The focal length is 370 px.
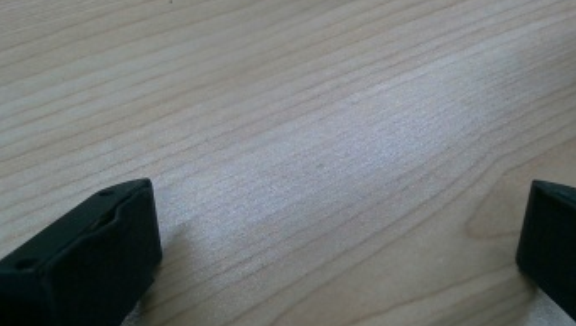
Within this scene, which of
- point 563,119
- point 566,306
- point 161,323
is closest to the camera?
point 566,306

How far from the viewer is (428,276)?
3.73 inches

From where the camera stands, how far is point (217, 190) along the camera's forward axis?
0.107 meters

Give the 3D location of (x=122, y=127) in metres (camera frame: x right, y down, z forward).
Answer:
(-0.052, -0.011, 0.117)

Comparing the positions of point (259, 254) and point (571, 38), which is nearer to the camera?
point (259, 254)

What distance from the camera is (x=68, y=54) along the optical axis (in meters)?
0.131

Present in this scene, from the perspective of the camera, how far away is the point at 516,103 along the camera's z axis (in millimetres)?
118

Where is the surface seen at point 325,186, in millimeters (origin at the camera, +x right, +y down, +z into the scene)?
(11, 7, 107)

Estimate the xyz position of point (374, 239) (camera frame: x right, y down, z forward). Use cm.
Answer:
(2.4, 2.1, 10.0)

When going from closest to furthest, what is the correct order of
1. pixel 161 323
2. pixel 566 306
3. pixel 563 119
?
pixel 566 306 → pixel 161 323 → pixel 563 119

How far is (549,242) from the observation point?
0.244 feet

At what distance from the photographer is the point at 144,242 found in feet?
0.259

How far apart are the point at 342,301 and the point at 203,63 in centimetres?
8.9

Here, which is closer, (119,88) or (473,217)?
(473,217)

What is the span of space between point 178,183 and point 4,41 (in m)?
0.089

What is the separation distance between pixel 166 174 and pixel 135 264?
0.038 meters

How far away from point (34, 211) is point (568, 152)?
0.525 ft

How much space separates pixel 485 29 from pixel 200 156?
112 millimetres

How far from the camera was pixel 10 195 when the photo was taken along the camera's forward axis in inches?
4.24

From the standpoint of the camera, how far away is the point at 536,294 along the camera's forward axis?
0.092 m

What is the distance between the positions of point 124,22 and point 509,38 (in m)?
0.142

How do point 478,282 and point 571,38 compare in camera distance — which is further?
point 571,38

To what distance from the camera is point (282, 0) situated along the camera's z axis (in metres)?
0.141
